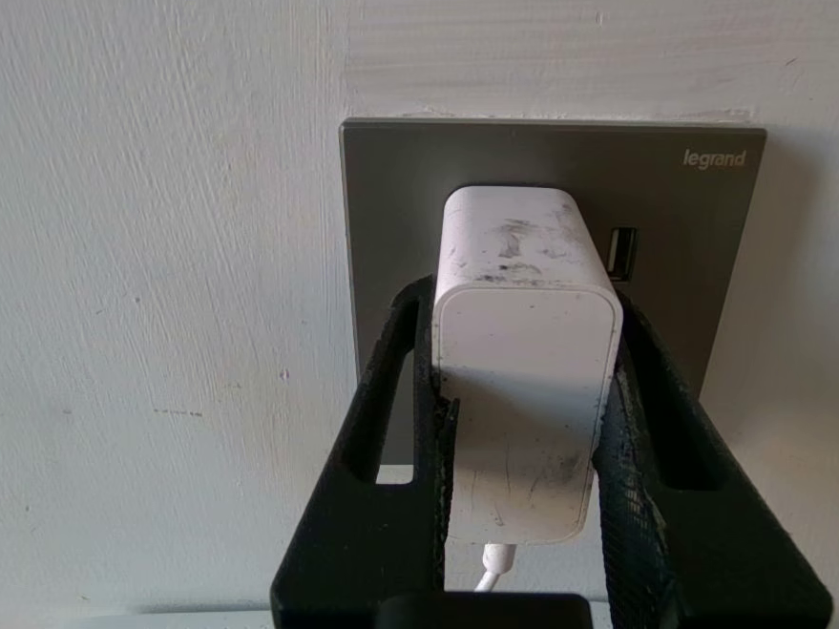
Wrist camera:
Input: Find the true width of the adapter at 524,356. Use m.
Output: The adapter at 524,356: about 0.028 m.
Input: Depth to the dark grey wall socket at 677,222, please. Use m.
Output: Estimated at 0.131 m.
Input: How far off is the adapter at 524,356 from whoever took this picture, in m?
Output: It's roughly 0.098 m from the lens.
